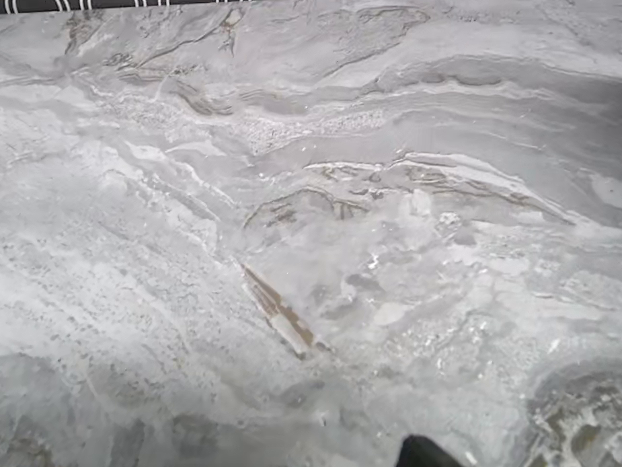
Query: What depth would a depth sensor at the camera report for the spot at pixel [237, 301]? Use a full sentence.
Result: The picture puts the spot at pixel [237, 301] at a depth of 21cm.
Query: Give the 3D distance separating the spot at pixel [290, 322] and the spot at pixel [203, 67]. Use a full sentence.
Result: From the spot at pixel [290, 322] to the spot at pixel [203, 67] it is 21cm.
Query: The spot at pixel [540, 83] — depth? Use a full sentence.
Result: Looking through the camera, the spot at pixel [540, 83] is about 33cm away.
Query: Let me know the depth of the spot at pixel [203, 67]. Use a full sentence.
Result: The distance from the camera to the spot at pixel [203, 67] is 33cm.
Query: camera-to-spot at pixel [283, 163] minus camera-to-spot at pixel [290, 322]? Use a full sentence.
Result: The spot at pixel [283, 163] is farther from the camera than the spot at pixel [290, 322] by 6cm.
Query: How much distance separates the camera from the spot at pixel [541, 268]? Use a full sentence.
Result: The range from the camera to the spot at pixel [541, 268] is 24cm.
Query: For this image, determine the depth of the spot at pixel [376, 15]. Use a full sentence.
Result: The distance from the camera to the spot at pixel [376, 15] is 38cm.
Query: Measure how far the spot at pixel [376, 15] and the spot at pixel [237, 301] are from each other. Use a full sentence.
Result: A straight line from the spot at pixel [376, 15] to the spot at pixel [237, 301] would be 27cm long.
